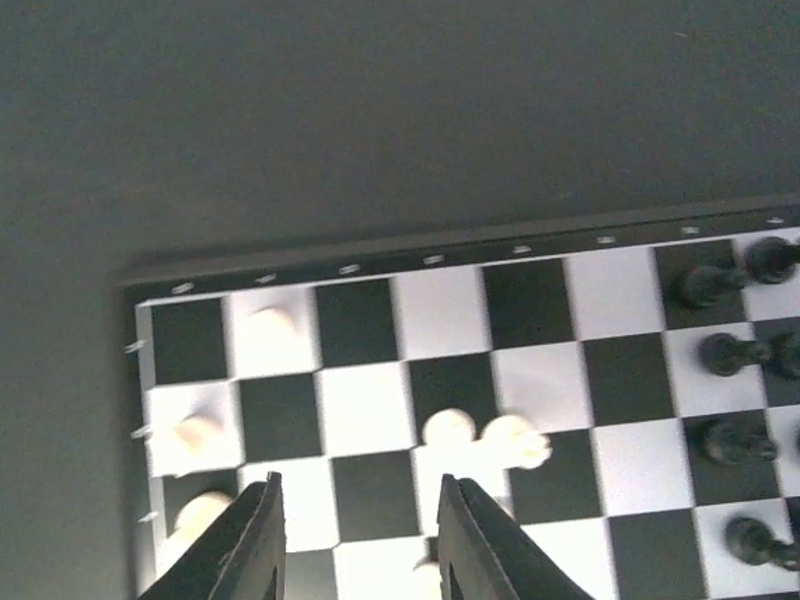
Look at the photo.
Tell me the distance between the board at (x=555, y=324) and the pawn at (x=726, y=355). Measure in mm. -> 59 mm
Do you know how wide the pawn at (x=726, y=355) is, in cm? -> 1.3 cm
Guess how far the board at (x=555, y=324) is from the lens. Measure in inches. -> 7.9 in
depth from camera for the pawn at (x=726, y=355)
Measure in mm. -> 191 mm
